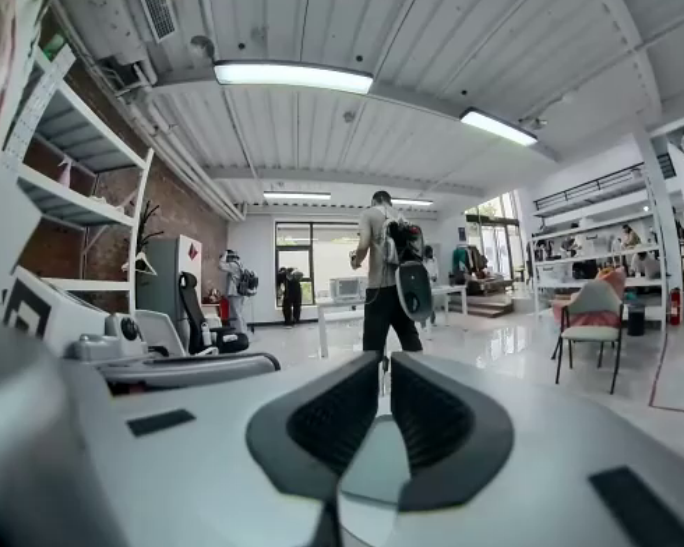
Operator: What's the distance from my viewpoint to the spot at pixel (522,309)?
Robot: around 341 centimetres
Operator: What's the distance from my viewpoint to the spot at pixel (472,299)?
Robot: around 463 centimetres
Operator: What's the distance from my viewpoint to the spot at pixel (212,317)?
Robot: around 214 centimetres
Operator: What's the distance from my viewpoint to the spot at pixel (191,161)?
Robot: around 227 centimetres
